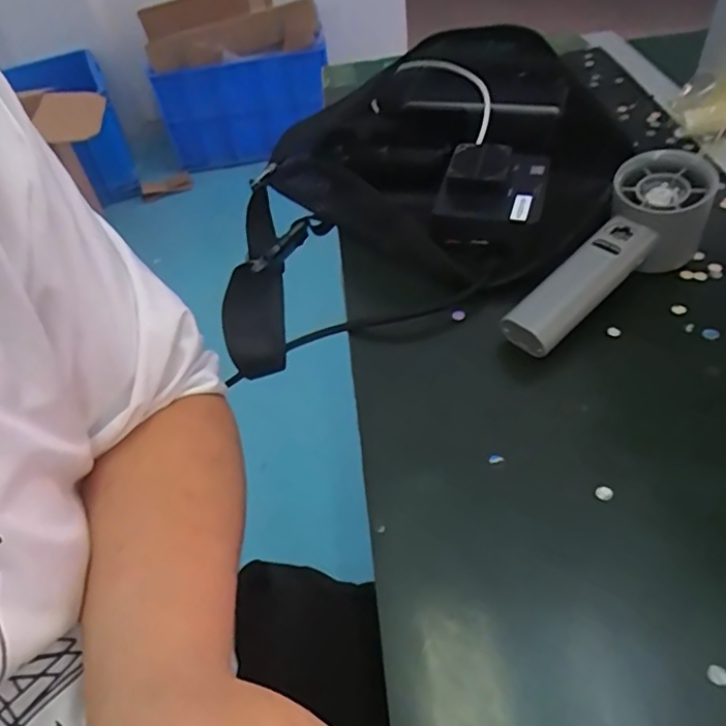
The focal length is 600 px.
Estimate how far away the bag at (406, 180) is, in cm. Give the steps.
Edge pixels: (226, 383), (618, 126)
Real size ≈ 34.6 cm
Apparent size = √((618 - 226)² + (383 - 126)²) = 469 px
Depth = focal length · real size / apparent size = 600 · 34.6 / 469 = 44.3 cm
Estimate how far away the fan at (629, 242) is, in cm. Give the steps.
Edge pixels: (699, 154), (540, 358)
Real size ≈ 15.4 cm
Apparent size = √((699 - 540)² + (358 - 154)²) = 259 px
Depth = focal length · real size / apparent size = 600 · 15.4 / 259 = 35.7 cm
